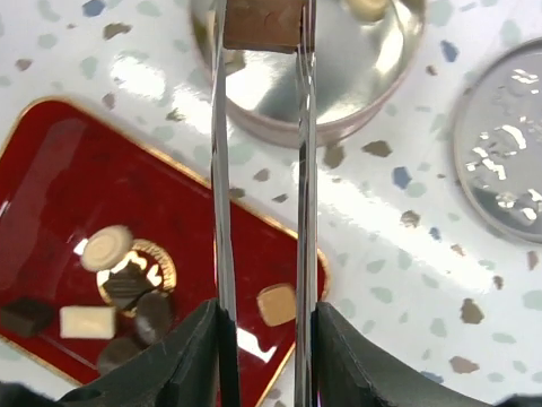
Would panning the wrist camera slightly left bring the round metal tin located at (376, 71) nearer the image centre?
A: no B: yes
A
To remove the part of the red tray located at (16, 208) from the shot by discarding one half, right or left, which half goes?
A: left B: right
A
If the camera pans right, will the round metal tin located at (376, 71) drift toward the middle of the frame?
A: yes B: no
A
